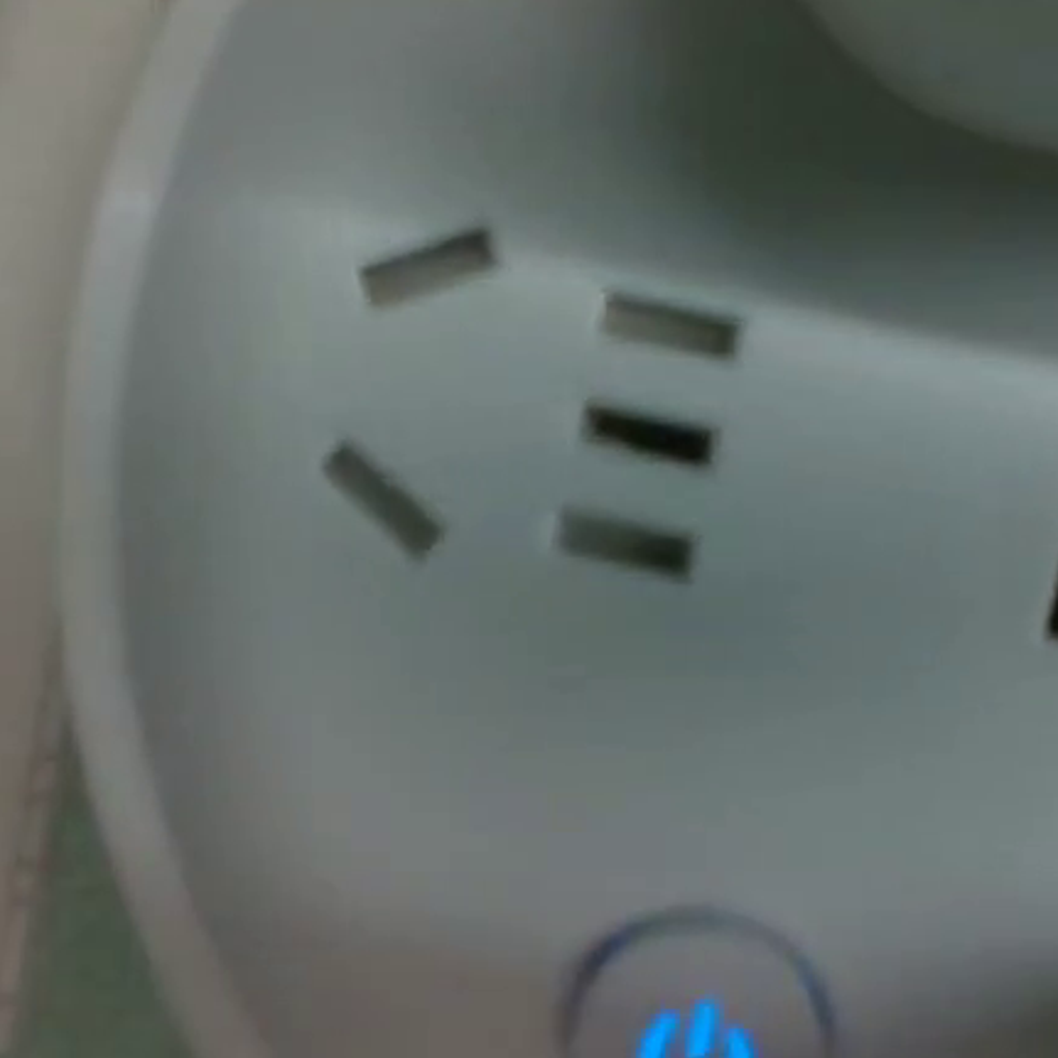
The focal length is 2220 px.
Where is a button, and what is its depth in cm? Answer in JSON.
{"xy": [700, 1032], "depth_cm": 12.8}
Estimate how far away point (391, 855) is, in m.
0.13
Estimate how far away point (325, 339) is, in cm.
12.7
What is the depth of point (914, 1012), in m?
0.13
